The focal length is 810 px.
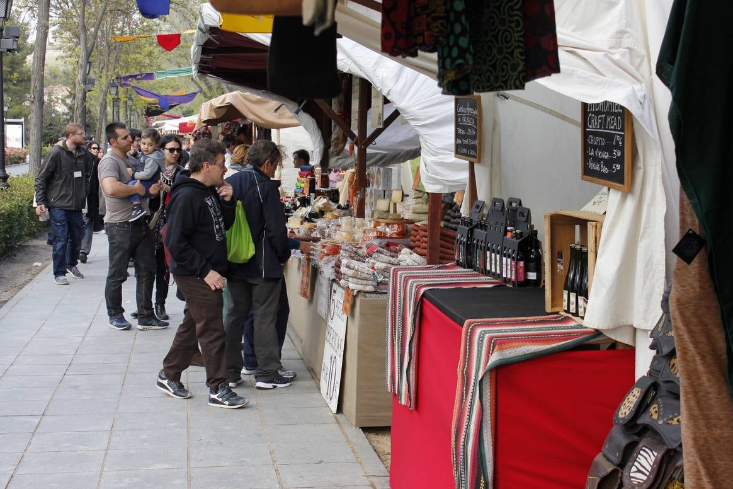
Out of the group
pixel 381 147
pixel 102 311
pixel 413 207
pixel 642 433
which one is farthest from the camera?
pixel 381 147

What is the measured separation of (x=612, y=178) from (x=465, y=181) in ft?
7.75

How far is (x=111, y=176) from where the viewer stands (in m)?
8.19

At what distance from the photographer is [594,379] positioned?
3.07 meters

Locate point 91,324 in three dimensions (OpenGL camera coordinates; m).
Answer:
(-3.04, -0.88, -8.86)

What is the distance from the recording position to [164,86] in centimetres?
5872

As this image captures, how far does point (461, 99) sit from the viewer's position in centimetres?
523

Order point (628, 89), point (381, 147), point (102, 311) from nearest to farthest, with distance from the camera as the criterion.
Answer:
1. point (628, 89)
2. point (102, 311)
3. point (381, 147)

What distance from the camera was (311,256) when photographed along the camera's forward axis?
23.3 ft

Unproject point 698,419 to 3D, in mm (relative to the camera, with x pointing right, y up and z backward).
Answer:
(813, -430, -2001)

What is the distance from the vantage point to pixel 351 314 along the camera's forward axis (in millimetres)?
5812

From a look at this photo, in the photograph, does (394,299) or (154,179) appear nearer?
(394,299)

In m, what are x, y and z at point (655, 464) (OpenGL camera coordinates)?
(0.77, -0.59, -2.17)

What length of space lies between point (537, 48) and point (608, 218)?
2.79ft

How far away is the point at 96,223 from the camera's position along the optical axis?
11.5 metres

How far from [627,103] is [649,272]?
0.62 meters

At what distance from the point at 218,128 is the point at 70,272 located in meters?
14.6

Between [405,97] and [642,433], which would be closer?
[642,433]

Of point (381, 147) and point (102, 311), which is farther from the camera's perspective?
point (381, 147)

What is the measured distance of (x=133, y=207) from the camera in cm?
825

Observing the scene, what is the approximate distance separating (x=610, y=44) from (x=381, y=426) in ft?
11.6

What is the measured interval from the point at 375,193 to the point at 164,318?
2767mm

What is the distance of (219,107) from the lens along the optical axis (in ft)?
45.0
